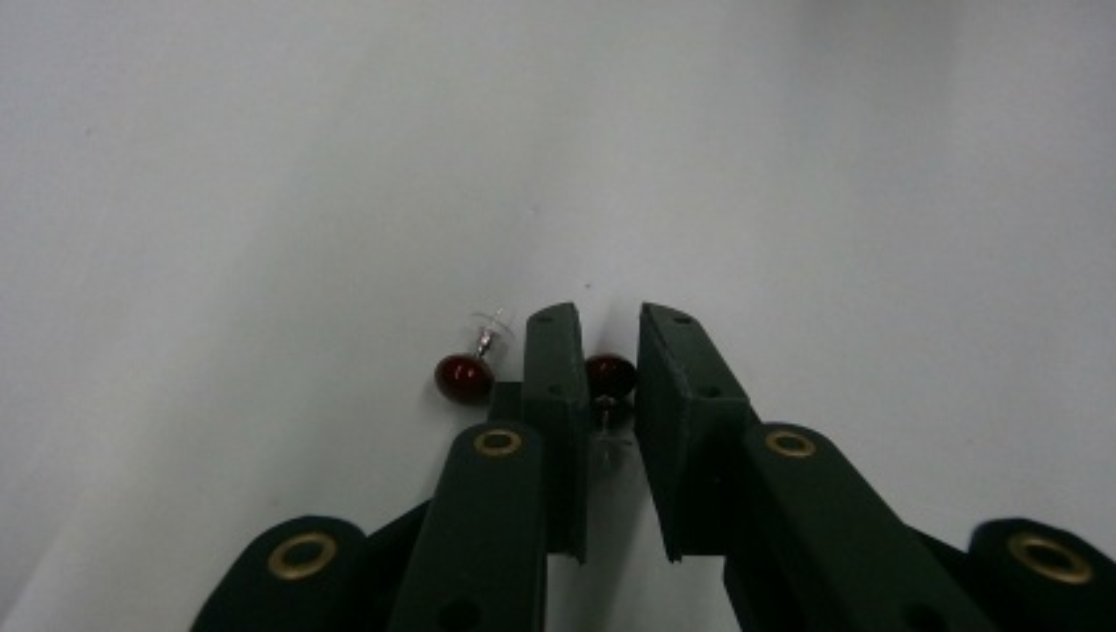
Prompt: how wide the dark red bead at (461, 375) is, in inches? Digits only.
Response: 0.4

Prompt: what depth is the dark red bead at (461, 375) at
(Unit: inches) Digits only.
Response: 4.3

